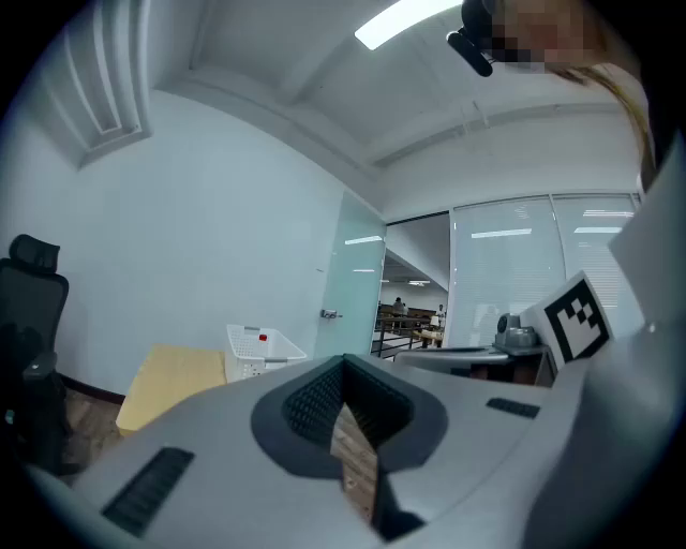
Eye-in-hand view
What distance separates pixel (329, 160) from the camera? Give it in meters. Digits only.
2.00
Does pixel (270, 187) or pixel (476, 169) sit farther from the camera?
pixel (476, 169)
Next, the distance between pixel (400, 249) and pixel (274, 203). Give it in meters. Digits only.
2.34
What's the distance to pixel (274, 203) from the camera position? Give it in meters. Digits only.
1.33
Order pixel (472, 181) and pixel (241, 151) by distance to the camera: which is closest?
pixel (241, 151)
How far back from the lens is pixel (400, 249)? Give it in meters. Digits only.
2.94
